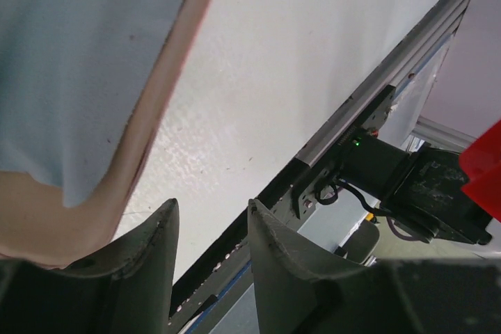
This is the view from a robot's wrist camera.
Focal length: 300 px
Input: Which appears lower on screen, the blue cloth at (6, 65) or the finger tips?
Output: the finger tips
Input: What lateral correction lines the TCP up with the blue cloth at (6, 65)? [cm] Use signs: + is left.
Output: 6.2
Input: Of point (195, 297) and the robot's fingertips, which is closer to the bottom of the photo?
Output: point (195, 297)
